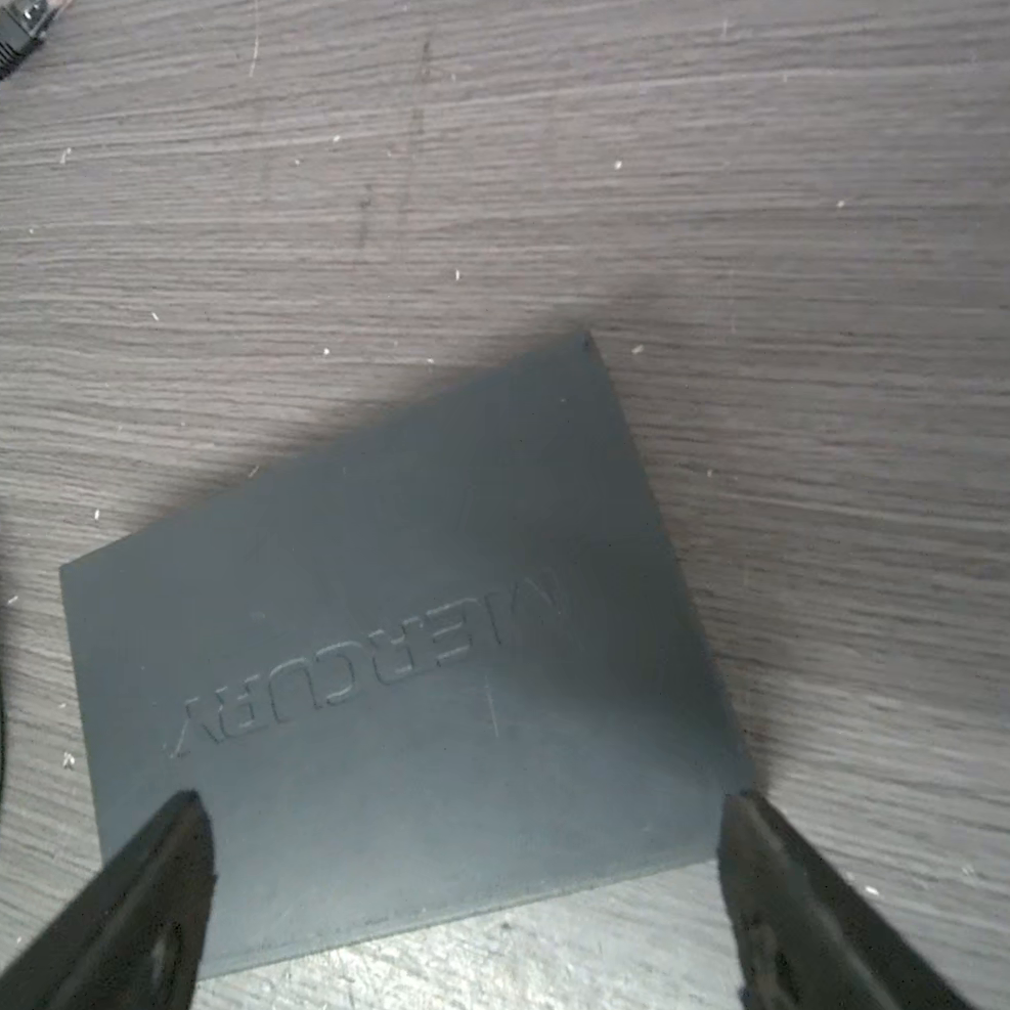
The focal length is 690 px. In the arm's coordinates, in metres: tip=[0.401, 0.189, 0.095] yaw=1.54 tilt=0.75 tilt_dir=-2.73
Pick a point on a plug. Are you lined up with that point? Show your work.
Plug: pixel (20, 23)
Spot straight below the gripper: (555, 737)
Offset right in the image: about -0.193 m
Offset up in the image: about 0.218 m
Image right, in the arm's axes = (cos(yaw), sin(yaw)) = (cos(1.54), sin(1.54)) = (0.031, 1.000)
Image up, in the arm's axes = (-sin(yaw), cos(yaw)) = (-1.000, 0.031)
Move = offset right * image right + offset up * image up = -0.193 * (0.031, 1.000) + 0.218 * (-1.000, 0.031) = (-0.224, -0.186) m
Goal = tip + move = (0.401, 0.189) + (-0.224, -0.186) = (0.177, 0.003) m
Distance to move = sqrt((-0.224)^2 + (-0.186)^2) = 0.291 m
Lined up (within 0.02 m)? 0.291 >= 0.02, so no
